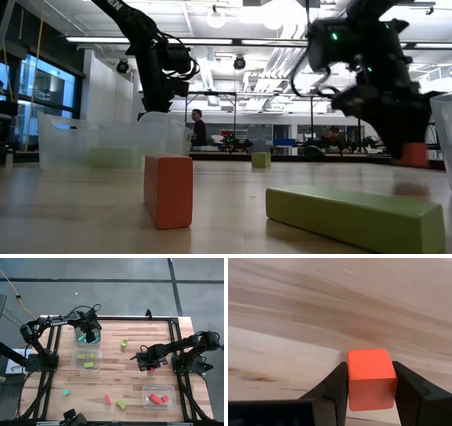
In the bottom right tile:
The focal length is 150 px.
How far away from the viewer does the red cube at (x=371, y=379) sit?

The camera is 3 in from the red cube at (x=371, y=379).

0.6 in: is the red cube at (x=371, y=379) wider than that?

yes

